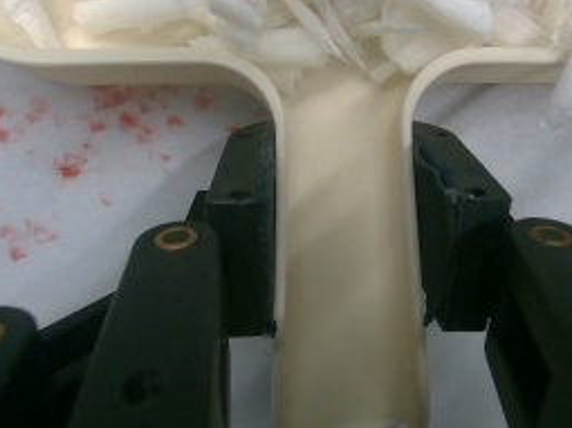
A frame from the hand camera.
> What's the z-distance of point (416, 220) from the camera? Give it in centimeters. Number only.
8.1
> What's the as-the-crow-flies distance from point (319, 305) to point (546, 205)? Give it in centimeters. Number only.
6.1
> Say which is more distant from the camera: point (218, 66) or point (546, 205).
point (546, 205)
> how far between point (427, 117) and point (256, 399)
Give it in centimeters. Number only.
7.2
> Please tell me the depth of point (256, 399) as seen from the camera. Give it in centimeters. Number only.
10.7
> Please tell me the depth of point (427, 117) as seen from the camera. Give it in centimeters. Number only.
10.6
